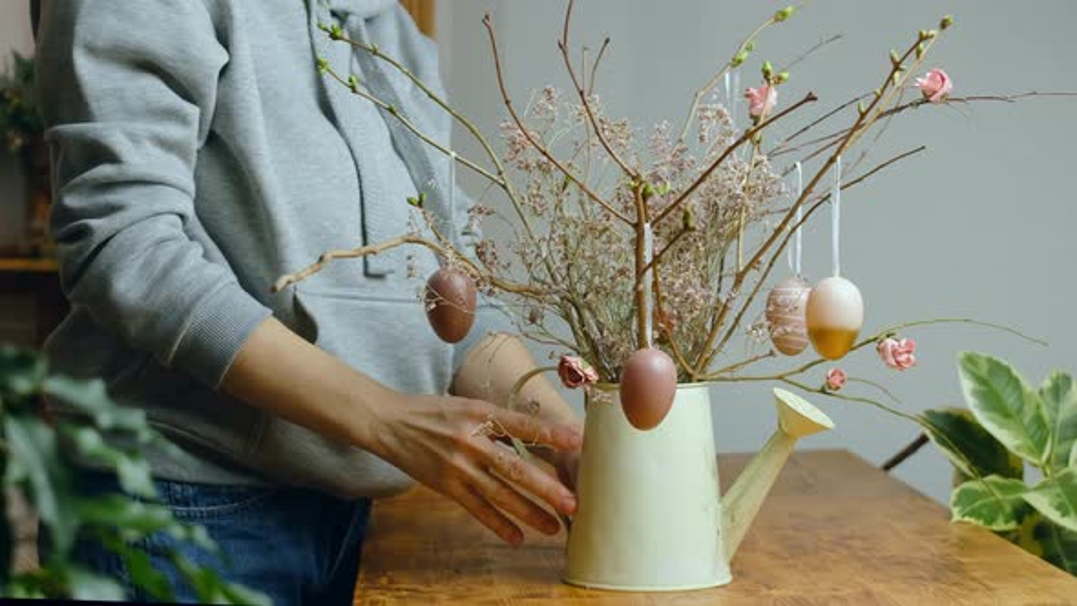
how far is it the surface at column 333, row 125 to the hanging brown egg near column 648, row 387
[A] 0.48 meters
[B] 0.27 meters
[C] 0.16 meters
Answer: A
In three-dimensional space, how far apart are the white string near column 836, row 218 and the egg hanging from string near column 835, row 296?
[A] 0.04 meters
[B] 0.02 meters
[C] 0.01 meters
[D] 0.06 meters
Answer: D
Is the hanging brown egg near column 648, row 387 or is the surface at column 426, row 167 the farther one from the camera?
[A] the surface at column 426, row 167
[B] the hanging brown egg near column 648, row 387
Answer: A
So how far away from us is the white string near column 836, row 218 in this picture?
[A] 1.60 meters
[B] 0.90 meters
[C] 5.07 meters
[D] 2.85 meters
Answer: A
